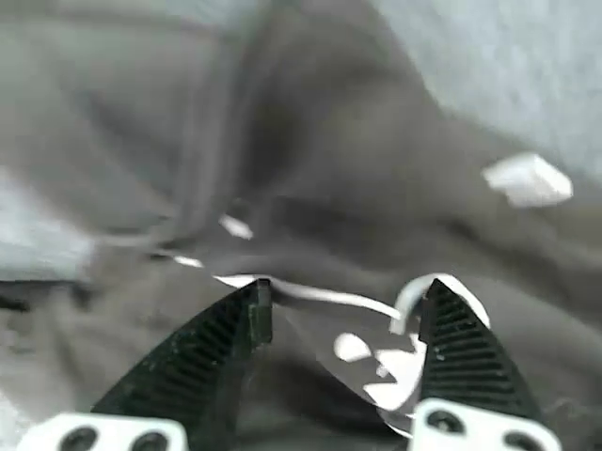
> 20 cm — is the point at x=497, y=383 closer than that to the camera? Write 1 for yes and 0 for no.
1
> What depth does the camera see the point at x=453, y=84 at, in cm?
11.0 cm from the camera.
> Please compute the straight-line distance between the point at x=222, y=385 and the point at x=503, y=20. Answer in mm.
Approximately 106 mm.
